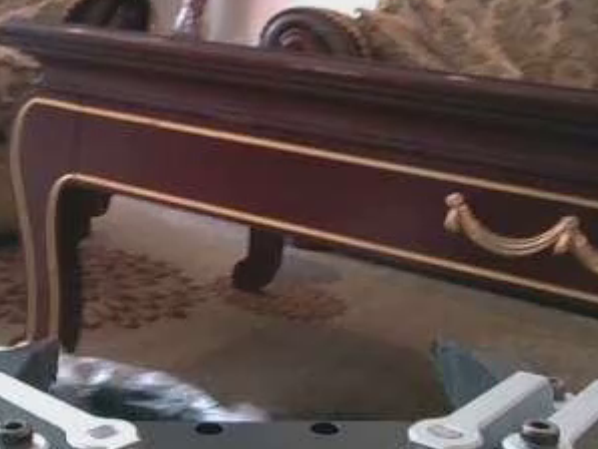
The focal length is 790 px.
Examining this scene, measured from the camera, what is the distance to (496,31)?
2536 millimetres

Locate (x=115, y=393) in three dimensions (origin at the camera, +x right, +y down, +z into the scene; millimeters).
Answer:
(-105, 96, 445)

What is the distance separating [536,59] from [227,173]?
1.808 meters

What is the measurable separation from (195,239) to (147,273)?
1.331 ft

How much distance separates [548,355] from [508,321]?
0.185m

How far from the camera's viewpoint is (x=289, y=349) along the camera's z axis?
1440 millimetres

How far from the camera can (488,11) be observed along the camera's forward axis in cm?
255.0

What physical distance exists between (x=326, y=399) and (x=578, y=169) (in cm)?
60.4

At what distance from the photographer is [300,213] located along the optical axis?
917mm

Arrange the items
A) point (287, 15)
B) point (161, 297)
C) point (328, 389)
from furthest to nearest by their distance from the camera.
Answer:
point (287, 15) > point (161, 297) > point (328, 389)

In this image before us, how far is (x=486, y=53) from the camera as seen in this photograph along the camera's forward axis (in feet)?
7.178

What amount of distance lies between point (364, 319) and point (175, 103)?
0.845 metres

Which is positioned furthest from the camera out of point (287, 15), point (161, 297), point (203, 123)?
point (287, 15)

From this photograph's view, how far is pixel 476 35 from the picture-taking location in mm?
2214

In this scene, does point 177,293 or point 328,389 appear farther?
point 177,293

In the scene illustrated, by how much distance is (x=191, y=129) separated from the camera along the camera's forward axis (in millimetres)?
955

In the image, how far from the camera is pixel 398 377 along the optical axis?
138.5cm

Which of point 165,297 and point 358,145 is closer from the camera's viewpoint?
point 358,145

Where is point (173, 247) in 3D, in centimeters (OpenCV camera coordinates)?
(-32.3, 5.8, 200.1)

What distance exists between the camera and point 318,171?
90.1cm

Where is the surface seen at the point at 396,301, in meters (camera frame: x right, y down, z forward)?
(0.217, 0.174, 1.850)

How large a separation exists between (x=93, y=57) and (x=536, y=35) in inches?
73.23

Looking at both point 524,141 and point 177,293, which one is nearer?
point 524,141
